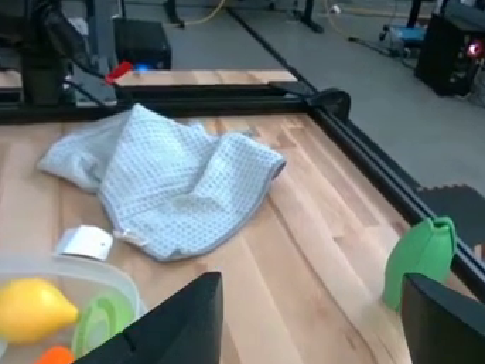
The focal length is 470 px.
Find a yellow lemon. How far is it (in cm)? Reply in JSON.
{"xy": [26, 312], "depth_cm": 30.3}
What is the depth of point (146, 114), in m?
0.522
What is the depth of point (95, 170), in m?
0.489
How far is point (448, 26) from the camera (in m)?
3.389
